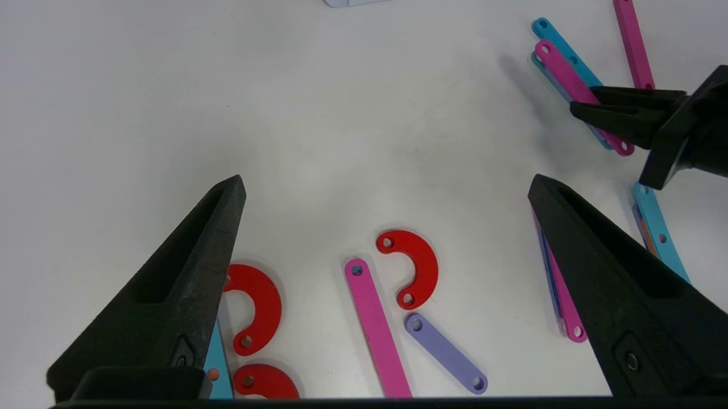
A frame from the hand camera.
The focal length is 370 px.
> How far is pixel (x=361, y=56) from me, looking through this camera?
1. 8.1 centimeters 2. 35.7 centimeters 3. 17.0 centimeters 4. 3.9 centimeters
2.
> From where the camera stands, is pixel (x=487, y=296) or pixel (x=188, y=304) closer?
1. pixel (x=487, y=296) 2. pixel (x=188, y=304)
2.
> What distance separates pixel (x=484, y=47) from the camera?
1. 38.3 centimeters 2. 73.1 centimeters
1.
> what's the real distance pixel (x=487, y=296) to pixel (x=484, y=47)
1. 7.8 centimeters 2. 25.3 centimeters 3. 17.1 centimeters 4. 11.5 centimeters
2.
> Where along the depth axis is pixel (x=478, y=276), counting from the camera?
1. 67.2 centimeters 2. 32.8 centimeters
2.
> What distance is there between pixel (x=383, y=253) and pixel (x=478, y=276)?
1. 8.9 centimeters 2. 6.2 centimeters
1.
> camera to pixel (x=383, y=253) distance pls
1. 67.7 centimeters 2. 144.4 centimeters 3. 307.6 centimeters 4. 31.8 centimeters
4.
